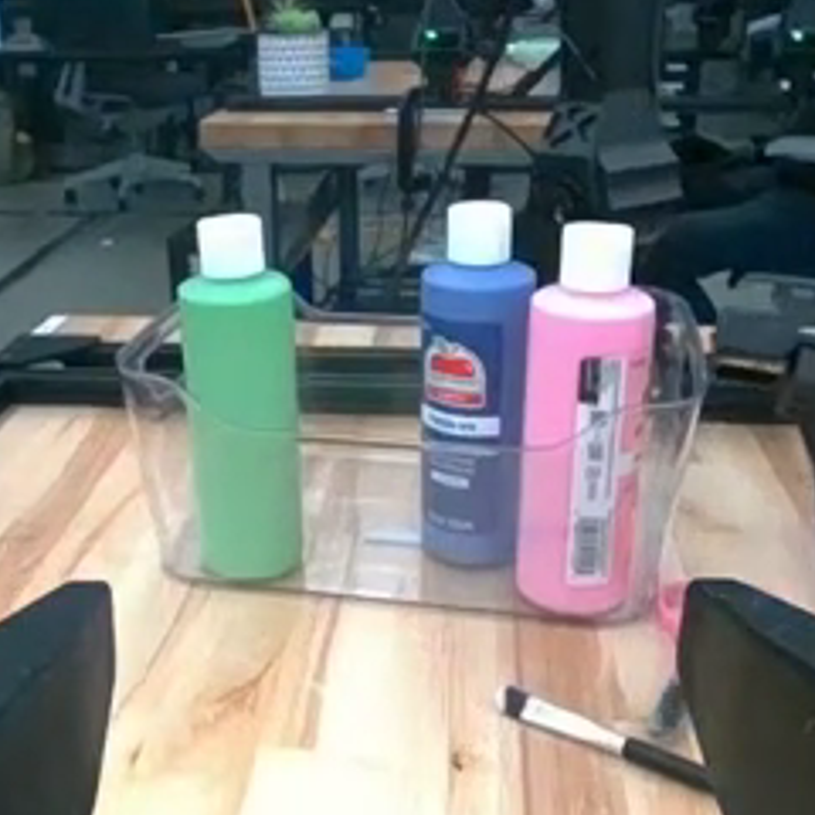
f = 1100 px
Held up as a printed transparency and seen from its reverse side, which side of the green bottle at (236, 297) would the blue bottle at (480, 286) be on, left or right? Left.
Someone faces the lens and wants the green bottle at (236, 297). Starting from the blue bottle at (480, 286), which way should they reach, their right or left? Right.
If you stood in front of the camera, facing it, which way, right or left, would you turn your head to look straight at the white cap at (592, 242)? Left.
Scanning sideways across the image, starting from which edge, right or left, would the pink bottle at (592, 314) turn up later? Left.
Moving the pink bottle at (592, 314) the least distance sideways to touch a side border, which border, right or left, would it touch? Right.
